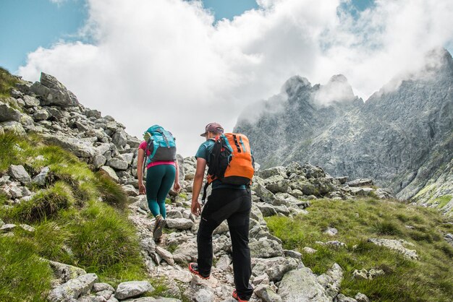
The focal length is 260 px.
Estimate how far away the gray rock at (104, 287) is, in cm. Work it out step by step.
Edge pixels: (92, 288), (114, 288)
True span ~ 31.7 cm
Span in pixels = 114 - 92 = 22 px
Distance = focal length * true span / span in pixels = 260 * 31.7 / 22 = 374.6 cm
